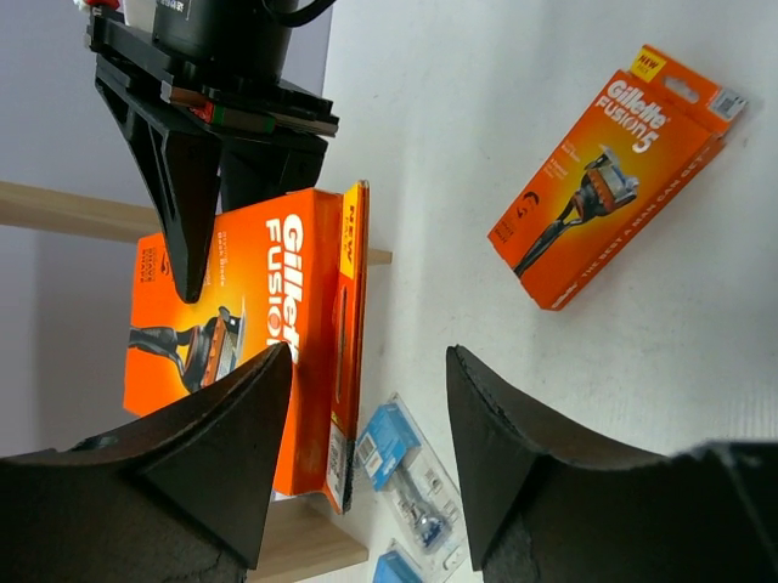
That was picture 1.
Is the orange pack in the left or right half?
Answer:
right
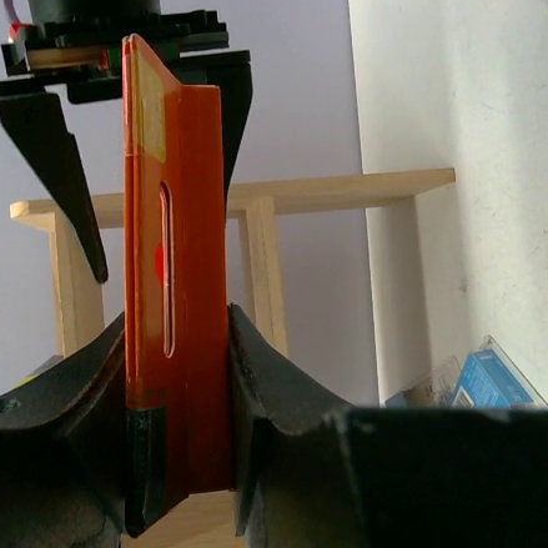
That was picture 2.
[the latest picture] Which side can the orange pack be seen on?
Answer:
left
